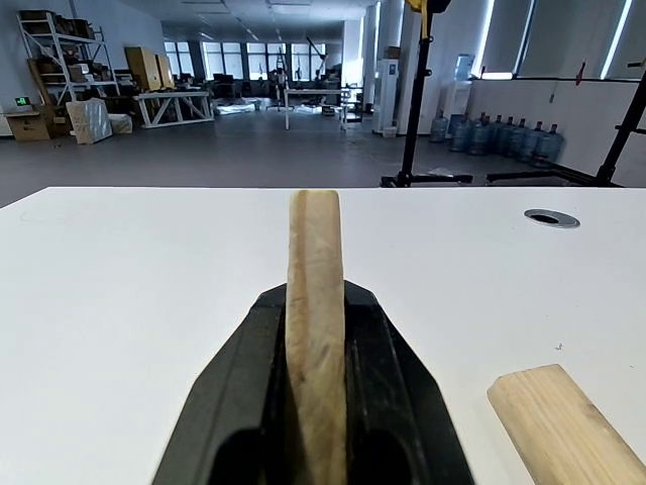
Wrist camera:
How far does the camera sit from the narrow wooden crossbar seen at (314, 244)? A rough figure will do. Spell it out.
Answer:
Seven centimetres.
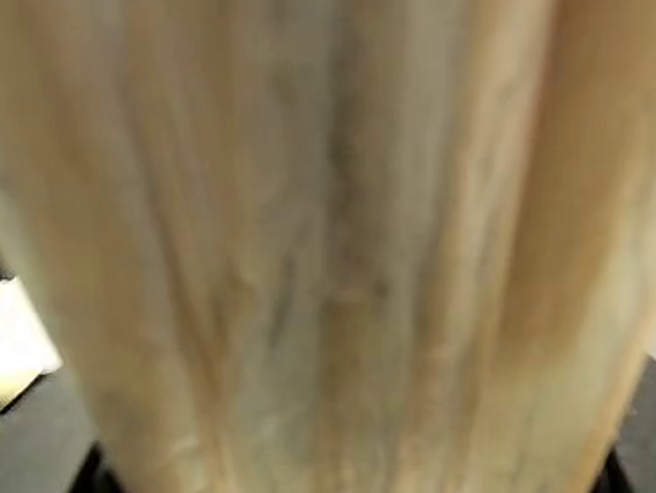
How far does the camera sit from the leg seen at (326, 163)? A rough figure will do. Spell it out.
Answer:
Four centimetres.
